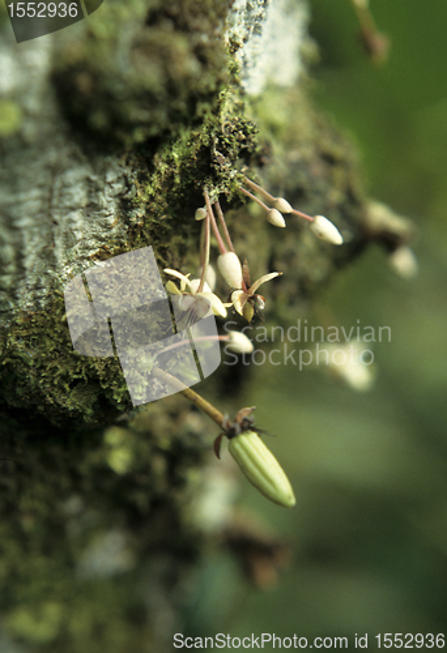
Query: Looking at the small developing pod, how wide is it (millimetres)?
Result: About 6 millimeters.
Query: What's the z-distance of the small developing pod from the camera (millimetres)?
Result: About 92 millimeters.
Query: What would the small developing pod measure tip to tip (millimetres)?
Result: About 15 millimeters.
